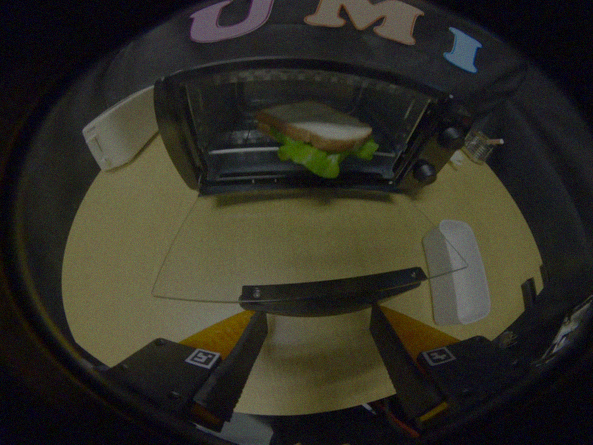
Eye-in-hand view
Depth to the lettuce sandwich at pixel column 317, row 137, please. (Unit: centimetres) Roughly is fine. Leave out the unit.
18
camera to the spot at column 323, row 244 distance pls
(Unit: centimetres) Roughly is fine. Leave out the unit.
24
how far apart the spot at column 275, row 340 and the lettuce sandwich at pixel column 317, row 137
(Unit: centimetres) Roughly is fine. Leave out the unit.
23
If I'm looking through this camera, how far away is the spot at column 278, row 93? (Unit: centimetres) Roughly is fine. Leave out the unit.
31
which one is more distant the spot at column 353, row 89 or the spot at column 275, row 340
spot at column 353, row 89
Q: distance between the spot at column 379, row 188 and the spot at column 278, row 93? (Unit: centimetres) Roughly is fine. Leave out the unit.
29
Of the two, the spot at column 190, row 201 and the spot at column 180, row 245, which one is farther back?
spot at column 190, row 201
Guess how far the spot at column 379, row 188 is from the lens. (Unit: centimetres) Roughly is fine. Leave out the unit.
26
